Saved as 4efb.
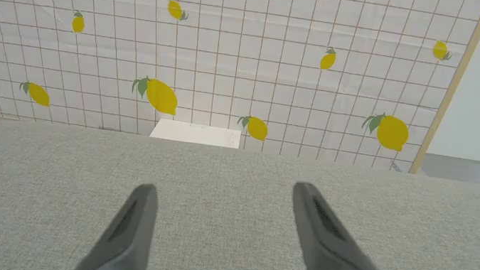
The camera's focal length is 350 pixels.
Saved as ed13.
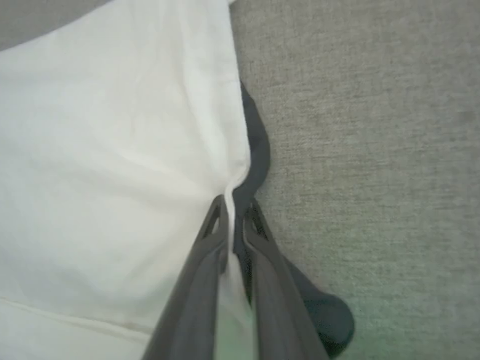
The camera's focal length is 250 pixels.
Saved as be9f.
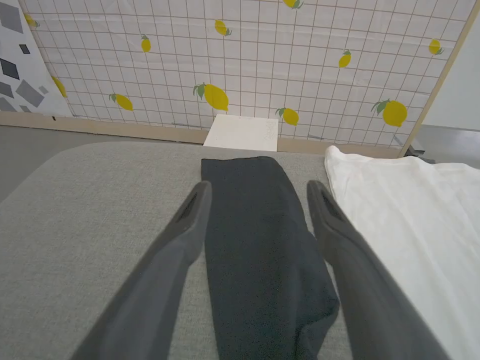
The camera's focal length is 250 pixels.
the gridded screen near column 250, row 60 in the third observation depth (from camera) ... 0.733m
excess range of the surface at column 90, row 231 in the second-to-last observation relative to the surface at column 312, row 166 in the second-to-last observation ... 0.030m
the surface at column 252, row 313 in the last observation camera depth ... 0.204m
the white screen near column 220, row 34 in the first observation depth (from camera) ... 0.839m
